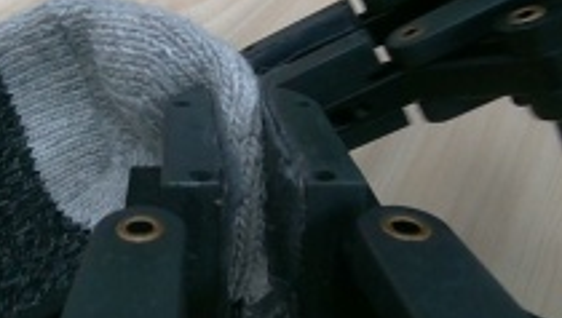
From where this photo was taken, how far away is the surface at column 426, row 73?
Roughly 13.2 cm.

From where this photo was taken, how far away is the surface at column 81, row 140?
Roughly 15.6 cm.

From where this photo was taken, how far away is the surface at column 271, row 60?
Roughly 15.0 cm.

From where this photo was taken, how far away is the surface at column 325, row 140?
Roughly 8.6 cm.

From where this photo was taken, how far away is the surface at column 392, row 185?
Roughly 23.5 cm.

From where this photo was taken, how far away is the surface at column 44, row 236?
Roughly 15.5 cm.

